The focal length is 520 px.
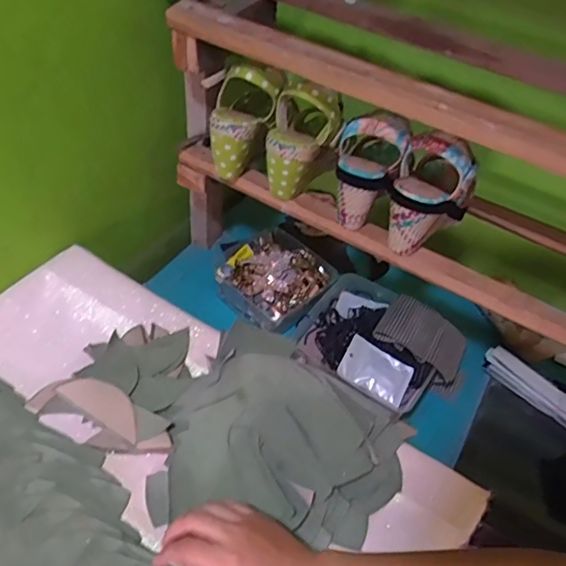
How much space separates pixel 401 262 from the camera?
0.656m

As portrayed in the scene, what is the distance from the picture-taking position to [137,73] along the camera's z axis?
0.741 metres

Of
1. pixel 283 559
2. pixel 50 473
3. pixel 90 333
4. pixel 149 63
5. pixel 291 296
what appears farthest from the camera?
pixel 291 296

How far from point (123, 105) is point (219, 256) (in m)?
0.306

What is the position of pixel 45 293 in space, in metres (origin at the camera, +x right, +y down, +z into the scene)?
(-0.310, 0.014, 0.679)

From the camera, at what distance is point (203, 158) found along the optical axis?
0.751 m

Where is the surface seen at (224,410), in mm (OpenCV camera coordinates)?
(-61, 133, 546)

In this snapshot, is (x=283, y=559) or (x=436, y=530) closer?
(x=283, y=559)

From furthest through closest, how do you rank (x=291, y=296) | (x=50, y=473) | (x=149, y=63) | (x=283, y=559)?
(x=291, y=296), (x=149, y=63), (x=50, y=473), (x=283, y=559)

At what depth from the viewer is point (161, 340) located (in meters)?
0.633

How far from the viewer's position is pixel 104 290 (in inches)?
27.21

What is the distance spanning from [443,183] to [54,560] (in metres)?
0.638

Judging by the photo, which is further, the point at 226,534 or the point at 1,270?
the point at 1,270

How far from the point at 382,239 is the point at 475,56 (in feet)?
0.777

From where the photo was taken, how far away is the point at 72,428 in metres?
0.575

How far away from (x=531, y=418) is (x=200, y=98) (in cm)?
70.2

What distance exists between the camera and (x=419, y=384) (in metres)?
0.745

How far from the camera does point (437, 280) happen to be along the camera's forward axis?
2.122 ft

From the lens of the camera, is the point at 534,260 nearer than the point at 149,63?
No

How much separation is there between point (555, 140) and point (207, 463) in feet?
1.500

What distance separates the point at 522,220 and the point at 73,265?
2.037ft

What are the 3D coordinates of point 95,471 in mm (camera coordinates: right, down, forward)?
(-195, 196, 543)

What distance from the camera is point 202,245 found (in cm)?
95.6
